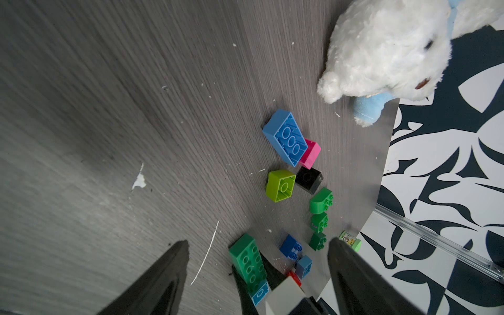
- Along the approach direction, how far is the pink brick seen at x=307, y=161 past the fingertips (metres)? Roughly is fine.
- 0.13 m more.
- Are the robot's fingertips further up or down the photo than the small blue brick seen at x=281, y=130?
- In the photo, the robot's fingertips appear further down.
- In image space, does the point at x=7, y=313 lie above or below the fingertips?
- The point at x=7, y=313 appears below the fingertips in the shot.
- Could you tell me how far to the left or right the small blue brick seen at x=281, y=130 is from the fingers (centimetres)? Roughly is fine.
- My estimate is 3 cm to the right.
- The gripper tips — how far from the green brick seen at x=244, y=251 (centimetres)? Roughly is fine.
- 14 cm, roughly.
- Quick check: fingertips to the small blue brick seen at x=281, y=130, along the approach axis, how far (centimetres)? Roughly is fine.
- 12 cm forward.
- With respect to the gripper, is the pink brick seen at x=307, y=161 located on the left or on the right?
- I'm going with right.
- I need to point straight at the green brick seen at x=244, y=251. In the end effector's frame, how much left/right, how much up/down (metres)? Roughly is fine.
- The gripper should go 0.02 m to the left and 0.12 m down.
